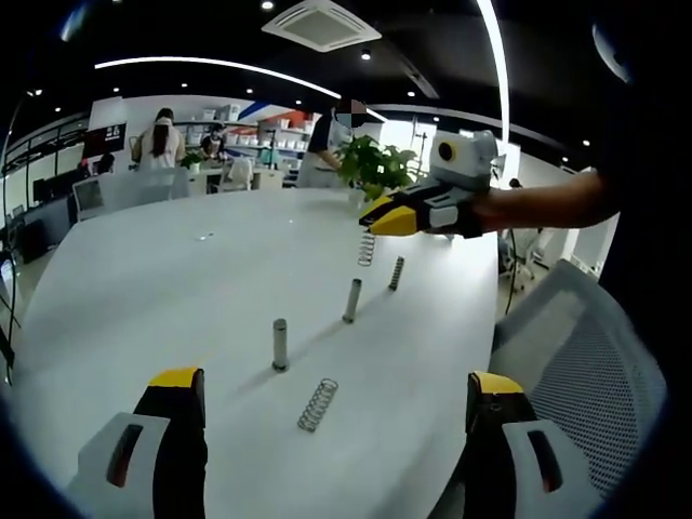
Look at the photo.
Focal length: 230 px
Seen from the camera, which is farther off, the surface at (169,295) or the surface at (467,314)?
surface at (467,314)

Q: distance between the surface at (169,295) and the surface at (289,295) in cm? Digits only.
18.3

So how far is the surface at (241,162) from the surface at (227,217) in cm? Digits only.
216.5

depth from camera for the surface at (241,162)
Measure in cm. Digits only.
230.4

